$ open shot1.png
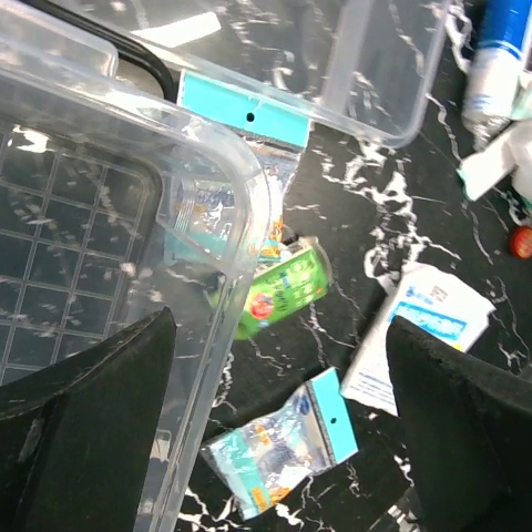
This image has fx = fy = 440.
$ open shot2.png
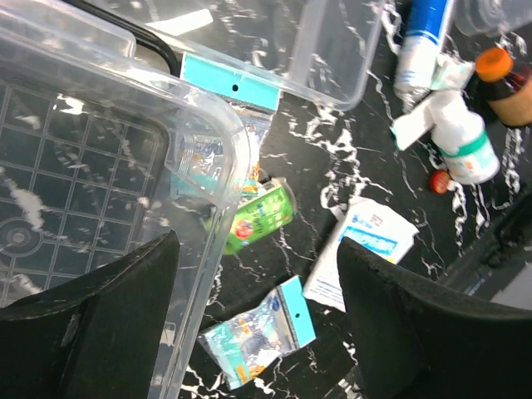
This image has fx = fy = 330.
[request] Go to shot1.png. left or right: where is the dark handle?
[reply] left
